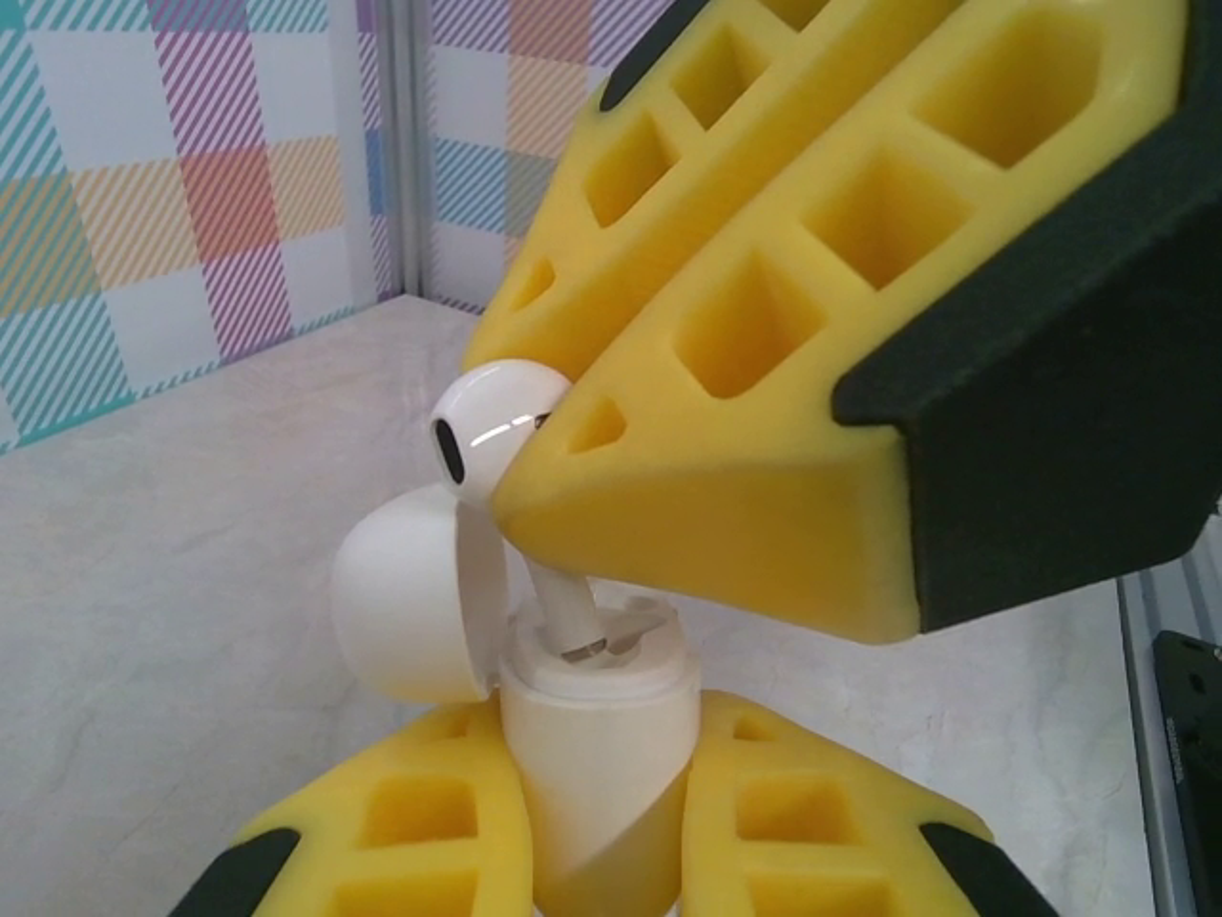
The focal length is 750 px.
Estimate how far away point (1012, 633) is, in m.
0.452
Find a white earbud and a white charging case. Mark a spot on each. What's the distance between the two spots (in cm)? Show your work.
White earbud: at (487, 425), depth ≈ 6.8 cm
White charging case: at (589, 774), depth ≈ 6.7 cm
Offset across the image ≈ 3.3 cm
Depth offset = 6.8 - 6.7 = 0.1 cm
Straight-line distance = √(offset across the image² + depth offset²) = √(3.3² + 0.1²) = 3.3 cm
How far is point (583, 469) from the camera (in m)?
0.061
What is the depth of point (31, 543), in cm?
44.1
